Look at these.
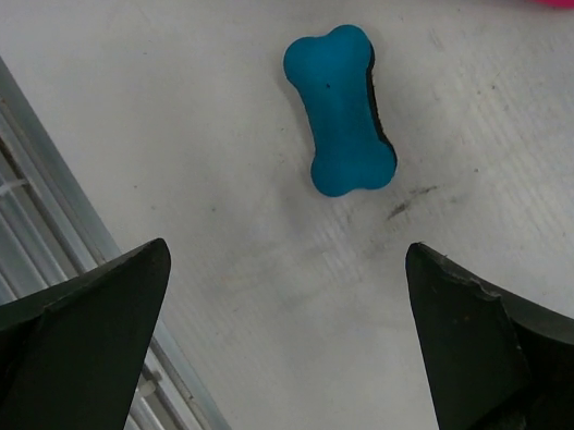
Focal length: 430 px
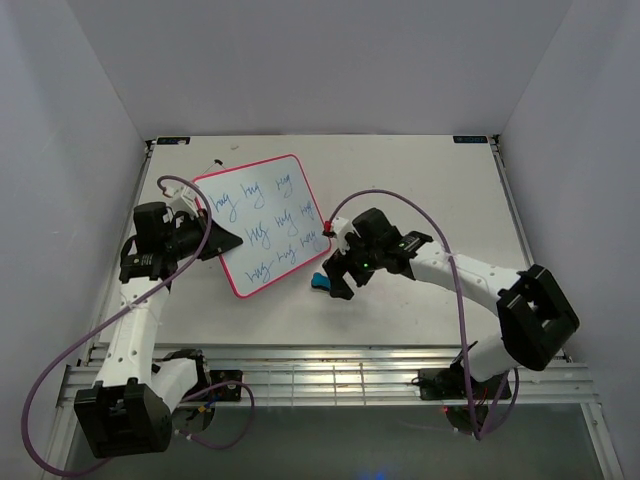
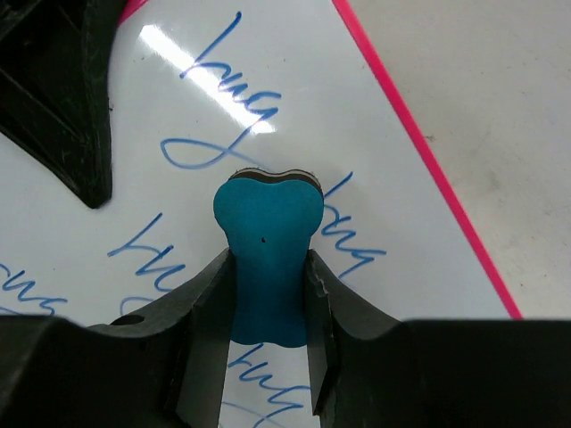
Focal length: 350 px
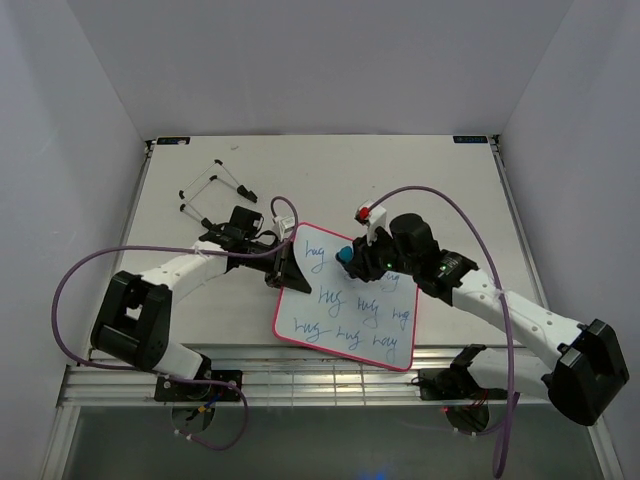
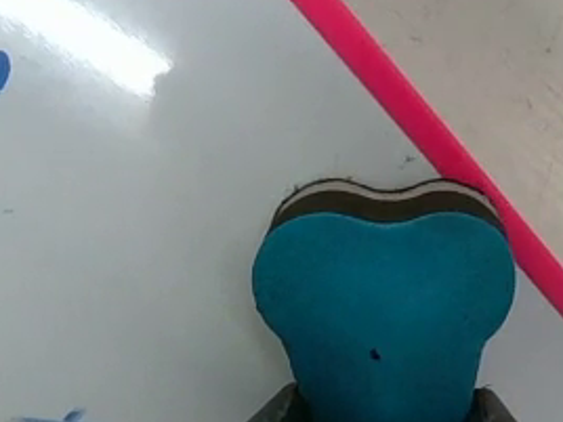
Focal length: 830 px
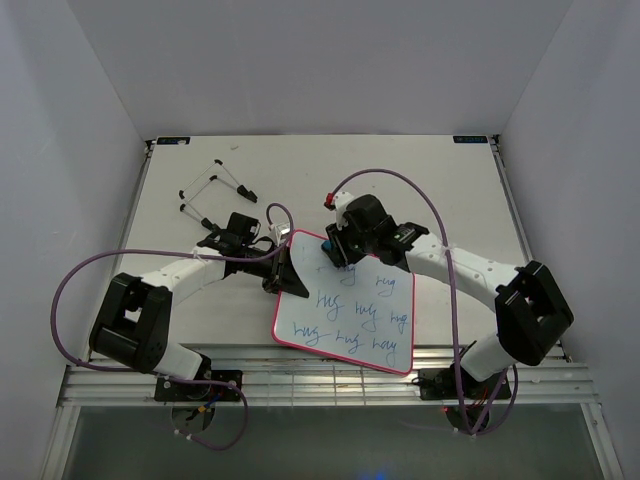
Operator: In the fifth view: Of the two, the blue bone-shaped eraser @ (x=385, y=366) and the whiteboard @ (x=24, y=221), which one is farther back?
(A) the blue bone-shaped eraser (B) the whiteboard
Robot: B
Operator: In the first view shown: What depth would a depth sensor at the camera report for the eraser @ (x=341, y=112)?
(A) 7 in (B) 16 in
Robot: A
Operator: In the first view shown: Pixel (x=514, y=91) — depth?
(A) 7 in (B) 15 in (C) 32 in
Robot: A
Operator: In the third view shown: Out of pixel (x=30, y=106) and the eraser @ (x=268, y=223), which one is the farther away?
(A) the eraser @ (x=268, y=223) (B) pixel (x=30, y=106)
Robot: B
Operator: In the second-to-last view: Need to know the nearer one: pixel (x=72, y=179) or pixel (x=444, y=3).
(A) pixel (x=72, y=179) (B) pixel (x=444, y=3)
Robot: A
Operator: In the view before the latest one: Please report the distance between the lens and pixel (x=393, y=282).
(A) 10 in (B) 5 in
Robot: B
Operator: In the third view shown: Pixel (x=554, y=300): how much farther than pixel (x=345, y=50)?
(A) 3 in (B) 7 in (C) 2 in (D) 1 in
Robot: A
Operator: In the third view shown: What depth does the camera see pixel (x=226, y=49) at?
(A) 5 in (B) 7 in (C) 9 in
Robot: B
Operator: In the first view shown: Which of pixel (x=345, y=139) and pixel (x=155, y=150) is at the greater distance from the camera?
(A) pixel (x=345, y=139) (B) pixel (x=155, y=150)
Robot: B
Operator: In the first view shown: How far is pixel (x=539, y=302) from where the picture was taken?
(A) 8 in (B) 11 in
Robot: A
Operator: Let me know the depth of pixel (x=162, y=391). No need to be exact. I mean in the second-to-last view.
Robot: 6 in.
